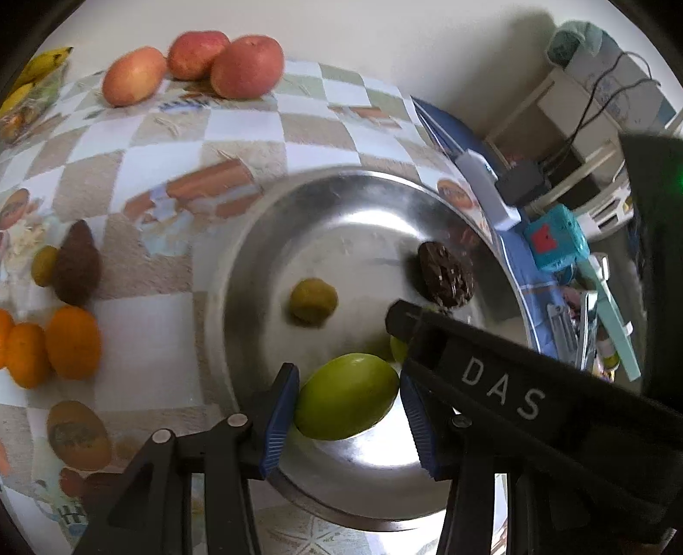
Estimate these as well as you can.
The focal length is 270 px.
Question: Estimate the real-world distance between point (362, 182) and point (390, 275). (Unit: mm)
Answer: The real-world distance between point (362, 182) and point (390, 275) is approximately 69 millimetres.

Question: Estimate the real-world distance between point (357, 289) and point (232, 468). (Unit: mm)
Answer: The real-world distance between point (357, 289) and point (232, 468) is approximately 132 millimetres.

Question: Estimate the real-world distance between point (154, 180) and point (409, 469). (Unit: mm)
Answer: The real-world distance between point (154, 180) and point (409, 469) is approximately 252 millimetres.

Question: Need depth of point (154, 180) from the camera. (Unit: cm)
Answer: From where the picture was taken, point (154, 180) is about 14.1 centimetres away.

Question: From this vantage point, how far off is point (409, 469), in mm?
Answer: The range from the camera to point (409, 469) is 128 millimetres.

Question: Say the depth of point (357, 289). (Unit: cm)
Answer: Point (357, 289) has a depth from the camera of 17.0 centimetres.

